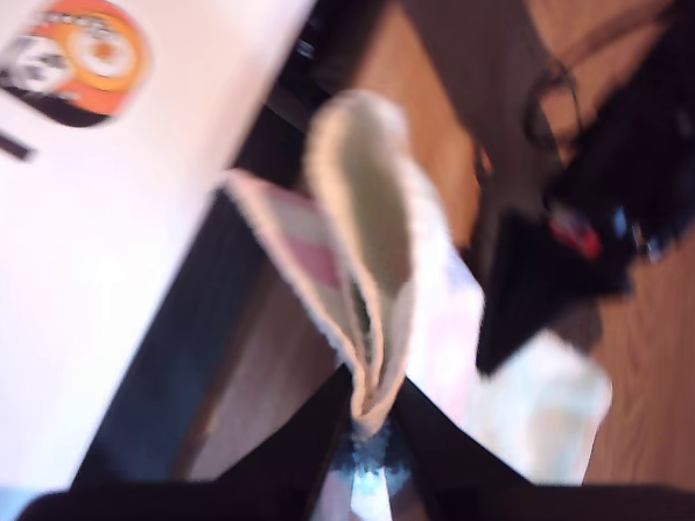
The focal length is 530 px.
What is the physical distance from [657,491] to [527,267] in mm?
196

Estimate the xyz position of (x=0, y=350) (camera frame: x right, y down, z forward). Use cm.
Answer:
(-10.2, 2.7, 15.8)

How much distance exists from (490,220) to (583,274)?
0.080m

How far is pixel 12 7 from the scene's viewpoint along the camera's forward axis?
172mm

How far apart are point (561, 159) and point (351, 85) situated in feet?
0.567

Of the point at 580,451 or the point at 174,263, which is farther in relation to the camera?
the point at 580,451

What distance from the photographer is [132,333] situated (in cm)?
18.1

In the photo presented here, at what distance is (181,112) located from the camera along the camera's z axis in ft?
0.656

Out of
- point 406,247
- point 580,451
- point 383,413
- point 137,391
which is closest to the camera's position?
point 383,413

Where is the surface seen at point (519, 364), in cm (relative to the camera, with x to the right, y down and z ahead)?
(9.3, 5.6, 28.4)

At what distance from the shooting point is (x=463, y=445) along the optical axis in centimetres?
8.8

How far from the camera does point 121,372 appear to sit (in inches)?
7.01

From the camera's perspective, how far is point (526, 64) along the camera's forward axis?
1.116ft

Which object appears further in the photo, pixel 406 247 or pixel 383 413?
pixel 406 247

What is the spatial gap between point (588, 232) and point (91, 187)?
19.2 cm

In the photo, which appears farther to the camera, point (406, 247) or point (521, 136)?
point (521, 136)

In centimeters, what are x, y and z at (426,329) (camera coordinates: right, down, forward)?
(3.7, 3.3, 24.9)

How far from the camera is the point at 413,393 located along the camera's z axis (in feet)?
0.359

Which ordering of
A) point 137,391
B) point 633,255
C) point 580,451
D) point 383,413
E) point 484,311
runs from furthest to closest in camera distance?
point 580,451 > point 484,311 > point 633,255 > point 137,391 > point 383,413

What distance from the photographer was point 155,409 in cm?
18.2

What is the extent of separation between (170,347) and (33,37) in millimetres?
111

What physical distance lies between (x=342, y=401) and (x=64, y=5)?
0.167 meters

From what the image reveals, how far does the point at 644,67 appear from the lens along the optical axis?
21.6cm
